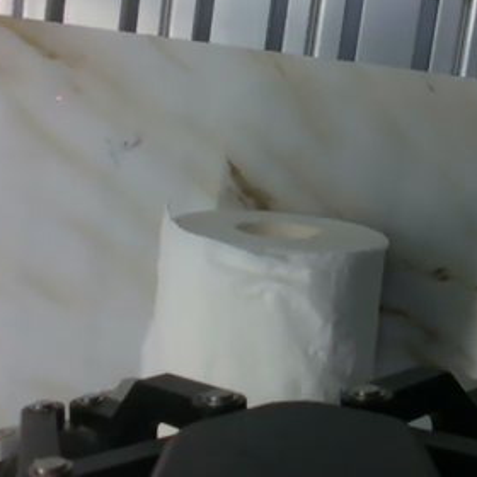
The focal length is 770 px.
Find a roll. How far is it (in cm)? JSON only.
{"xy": [268, 304], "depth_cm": 32.4}
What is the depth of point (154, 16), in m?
0.42
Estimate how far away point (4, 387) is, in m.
0.43
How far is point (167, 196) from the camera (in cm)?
42.1
